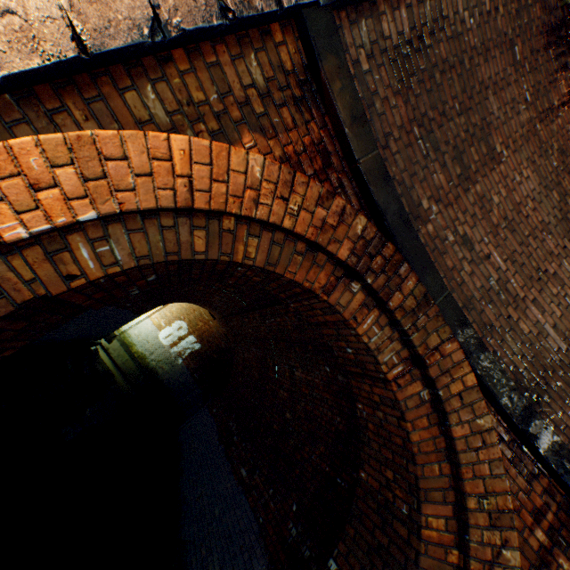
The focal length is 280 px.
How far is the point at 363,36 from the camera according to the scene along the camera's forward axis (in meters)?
2.32

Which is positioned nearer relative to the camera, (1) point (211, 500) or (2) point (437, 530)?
(2) point (437, 530)

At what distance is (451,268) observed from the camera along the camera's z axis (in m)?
2.80

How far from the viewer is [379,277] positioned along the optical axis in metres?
2.29

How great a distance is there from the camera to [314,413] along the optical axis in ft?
17.4

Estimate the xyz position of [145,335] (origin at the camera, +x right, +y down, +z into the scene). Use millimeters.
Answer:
(-7470, 2697, 15273)

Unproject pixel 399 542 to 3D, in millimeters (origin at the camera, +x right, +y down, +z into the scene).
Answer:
(921, 2074, 2293)

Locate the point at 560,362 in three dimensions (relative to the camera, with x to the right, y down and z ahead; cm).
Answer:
(287, 80, 297)

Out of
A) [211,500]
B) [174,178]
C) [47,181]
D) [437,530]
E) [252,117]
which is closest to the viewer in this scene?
[47,181]

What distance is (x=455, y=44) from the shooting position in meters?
2.90

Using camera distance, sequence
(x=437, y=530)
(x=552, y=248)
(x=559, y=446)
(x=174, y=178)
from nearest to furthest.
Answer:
(x=174, y=178), (x=437, y=530), (x=559, y=446), (x=552, y=248)

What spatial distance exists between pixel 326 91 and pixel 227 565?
243 inches

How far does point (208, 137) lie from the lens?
5.92 feet

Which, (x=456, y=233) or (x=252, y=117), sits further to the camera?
(x=456, y=233)

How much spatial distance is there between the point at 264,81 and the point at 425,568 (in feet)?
12.1

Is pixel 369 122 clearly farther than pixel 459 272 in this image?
No

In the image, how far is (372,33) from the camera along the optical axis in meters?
2.36

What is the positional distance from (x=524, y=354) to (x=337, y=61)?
319 centimetres

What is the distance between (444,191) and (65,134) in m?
3.06

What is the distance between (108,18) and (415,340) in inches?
108

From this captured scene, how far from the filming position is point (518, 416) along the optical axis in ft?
8.27

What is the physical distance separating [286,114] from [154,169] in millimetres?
1064

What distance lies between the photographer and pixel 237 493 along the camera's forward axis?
221 inches
